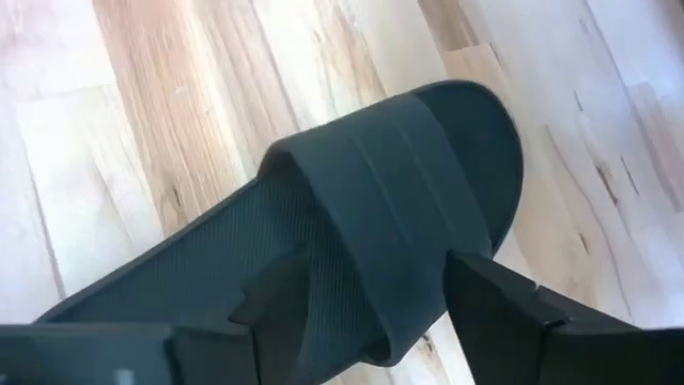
Q: What's the straight distance from the spot at pixel (x=27, y=219) over to the spot at pixel (x=538, y=354) in centimetres? Number only.
A: 19.3
Q: What's the straight distance from the spot at pixel (x=574, y=103) over to the spot at pixel (x=574, y=139) in centimetres? Number only.
A: 2.6
Q: What's the straight distance from the spot at pixel (x=394, y=140) over to the spot at pixel (x=659, y=206) in centimetres? Number only.
A: 21.3
Q: Where along the depth axis is the spot at pixel (x=394, y=140), counting from the camera in centimetres? Number only.
A: 13.6
Q: Give me the depth of the spot at pixel (x=659, y=206). Use centimetres. Number only.
A: 22.8
Q: Compute the depth of the spot at pixel (x=538, y=354) in camera coordinates. Use centimetres. Number only.
A: 6.1
Q: Determine whether the spot at pixel (x=453, y=278) is positioned at a distance of less than 4.8 centimetres from the camera. True or false?
A: false
Q: Estimate the camera's range to the spot at pixel (x=27, y=219). Use centimetres. Number only.
A: 14.9
